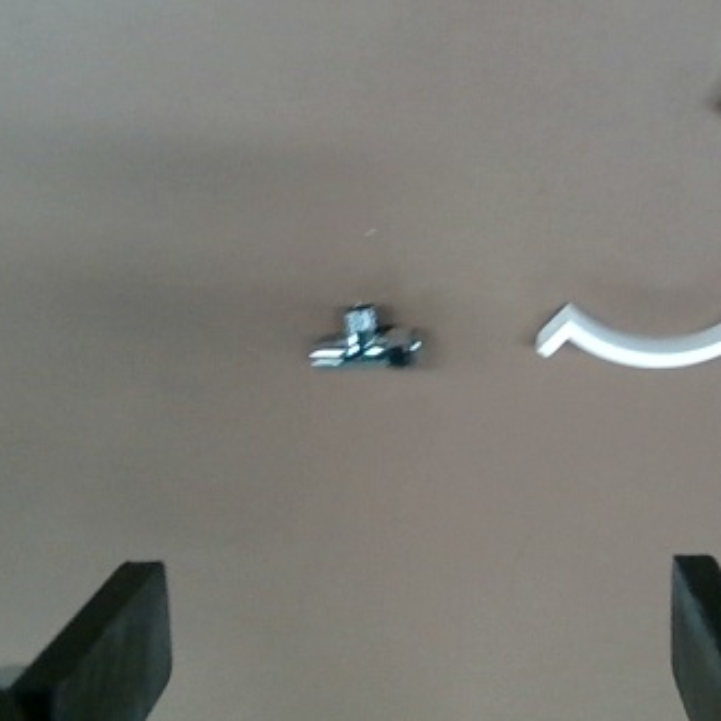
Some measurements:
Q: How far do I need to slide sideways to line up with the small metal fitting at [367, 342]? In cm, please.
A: left: 5.5
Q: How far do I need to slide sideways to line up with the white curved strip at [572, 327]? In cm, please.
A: right: 6.2
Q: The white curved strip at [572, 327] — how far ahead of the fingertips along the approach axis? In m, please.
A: 0.320
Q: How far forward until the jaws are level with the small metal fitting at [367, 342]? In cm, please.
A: 33.0
